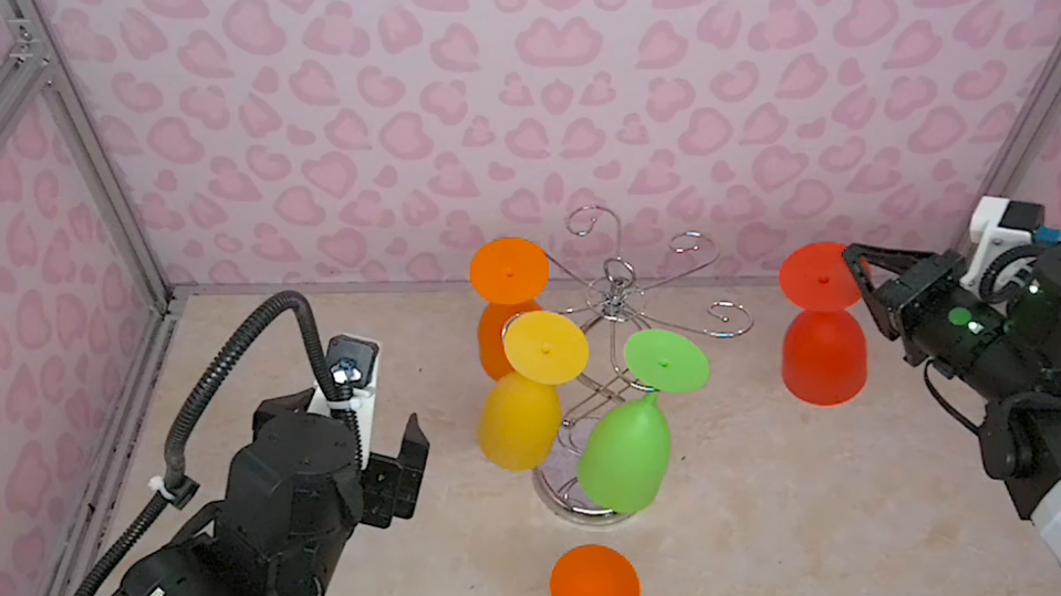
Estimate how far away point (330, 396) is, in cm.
53.0
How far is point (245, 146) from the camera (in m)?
1.077
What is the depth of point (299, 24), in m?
0.957
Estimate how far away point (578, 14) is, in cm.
95.4
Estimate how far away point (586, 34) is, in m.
0.977
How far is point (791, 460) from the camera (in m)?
1.043
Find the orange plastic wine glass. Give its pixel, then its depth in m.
(592, 583), 0.776 m
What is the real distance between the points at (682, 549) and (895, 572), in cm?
24.2
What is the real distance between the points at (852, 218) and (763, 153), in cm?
18.5
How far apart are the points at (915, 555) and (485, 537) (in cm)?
49.7
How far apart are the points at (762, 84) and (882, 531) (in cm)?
55.9
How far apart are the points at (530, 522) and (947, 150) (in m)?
0.731
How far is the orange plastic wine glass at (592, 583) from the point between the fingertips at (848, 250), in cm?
38.1
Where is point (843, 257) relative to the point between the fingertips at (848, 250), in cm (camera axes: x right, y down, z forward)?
-0.4, 0.6, 0.0
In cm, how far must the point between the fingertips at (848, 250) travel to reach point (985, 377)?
17.0
